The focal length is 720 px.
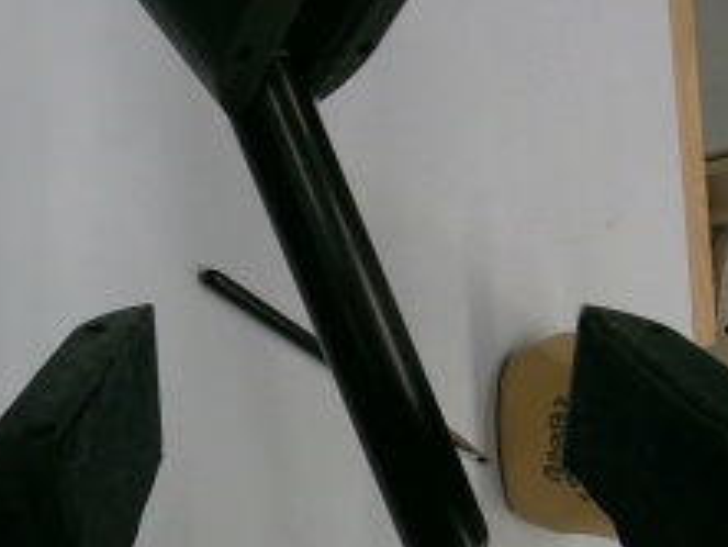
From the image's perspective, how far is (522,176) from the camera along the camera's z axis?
34.4 cm

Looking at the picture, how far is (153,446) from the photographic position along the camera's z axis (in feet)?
0.302

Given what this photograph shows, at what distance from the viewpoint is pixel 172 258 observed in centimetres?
20.7

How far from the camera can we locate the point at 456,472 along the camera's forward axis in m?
0.097

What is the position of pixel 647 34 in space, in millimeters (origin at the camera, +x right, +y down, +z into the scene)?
(170, -144, 457)

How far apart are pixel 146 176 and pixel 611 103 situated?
0.976 feet

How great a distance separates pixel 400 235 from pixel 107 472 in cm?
21.1

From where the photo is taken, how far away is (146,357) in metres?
0.092

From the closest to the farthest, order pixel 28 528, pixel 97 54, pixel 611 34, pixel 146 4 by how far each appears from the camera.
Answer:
1. pixel 28 528
2. pixel 146 4
3. pixel 97 54
4. pixel 611 34

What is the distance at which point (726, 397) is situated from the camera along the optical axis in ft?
0.246

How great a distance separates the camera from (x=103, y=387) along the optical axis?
75mm

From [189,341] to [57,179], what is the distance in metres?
0.058

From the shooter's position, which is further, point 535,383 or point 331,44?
point 535,383

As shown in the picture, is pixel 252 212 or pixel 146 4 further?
pixel 252 212

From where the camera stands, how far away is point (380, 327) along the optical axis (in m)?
0.097

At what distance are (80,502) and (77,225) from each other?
13.6 centimetres

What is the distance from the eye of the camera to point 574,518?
0.930 ft

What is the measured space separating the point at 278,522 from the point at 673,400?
0.169 metres

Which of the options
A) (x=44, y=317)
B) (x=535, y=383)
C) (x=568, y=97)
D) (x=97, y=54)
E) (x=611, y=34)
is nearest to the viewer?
(x=44, y=317)

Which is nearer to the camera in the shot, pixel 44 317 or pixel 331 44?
pixel 331 44

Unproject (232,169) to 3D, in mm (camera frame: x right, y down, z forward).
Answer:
(-42, -33, 226)

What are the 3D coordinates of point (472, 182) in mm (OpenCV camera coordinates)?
(46, -38, 316)

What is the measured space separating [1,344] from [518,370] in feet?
0.667
